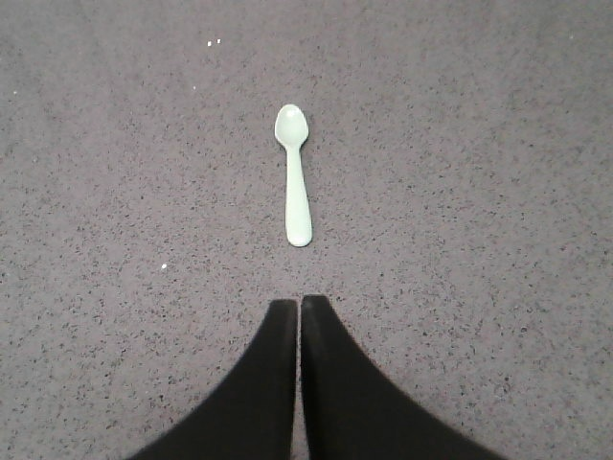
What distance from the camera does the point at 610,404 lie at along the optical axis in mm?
319

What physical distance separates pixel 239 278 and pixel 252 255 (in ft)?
0.074

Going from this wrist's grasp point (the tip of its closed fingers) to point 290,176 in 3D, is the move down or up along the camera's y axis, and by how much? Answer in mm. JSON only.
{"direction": "up", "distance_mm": 59}

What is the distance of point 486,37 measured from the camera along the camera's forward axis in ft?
1.794

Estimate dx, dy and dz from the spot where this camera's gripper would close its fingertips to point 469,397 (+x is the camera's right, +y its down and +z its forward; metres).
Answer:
(0.118, 0.098, 0.205)

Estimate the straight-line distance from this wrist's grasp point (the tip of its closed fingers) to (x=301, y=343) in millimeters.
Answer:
8

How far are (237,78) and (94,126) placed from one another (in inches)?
6.13

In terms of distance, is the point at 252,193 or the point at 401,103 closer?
the point at 252,193

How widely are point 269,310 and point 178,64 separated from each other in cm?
48.2

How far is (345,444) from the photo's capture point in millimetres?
62

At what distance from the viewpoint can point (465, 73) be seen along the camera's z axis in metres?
0.512

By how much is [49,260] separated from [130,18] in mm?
336

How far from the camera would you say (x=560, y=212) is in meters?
0.407

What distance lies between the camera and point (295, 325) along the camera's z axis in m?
0.102

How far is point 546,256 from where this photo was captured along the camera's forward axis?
0.384 metres

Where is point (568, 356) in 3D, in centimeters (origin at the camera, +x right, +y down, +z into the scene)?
(19.3, 10.5, 33.8)

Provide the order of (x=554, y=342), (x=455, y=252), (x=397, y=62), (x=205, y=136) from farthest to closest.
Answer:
1. (x=397, y=62)
2. (x=205, y=136)
3. (x=455, y=252)
4. (x=554, y=342)

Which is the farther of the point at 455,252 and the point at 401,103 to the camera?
the point at 401,103

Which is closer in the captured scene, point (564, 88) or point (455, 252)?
point (455, 252)

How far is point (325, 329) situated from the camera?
0.098 meters

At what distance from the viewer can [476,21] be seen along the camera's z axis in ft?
1.858

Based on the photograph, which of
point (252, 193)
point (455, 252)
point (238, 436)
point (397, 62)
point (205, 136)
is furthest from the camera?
point (397, 62)

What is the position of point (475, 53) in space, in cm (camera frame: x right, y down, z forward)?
(20.0, -17.4, 53.2)

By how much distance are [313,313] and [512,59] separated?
513 mm

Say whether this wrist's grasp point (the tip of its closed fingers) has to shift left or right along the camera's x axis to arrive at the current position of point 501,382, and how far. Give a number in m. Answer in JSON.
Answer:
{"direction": "right", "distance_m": 0.141}

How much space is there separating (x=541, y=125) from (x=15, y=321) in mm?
494

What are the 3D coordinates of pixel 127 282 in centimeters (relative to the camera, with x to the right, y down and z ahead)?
(-13.4, 5.9, 38.1)
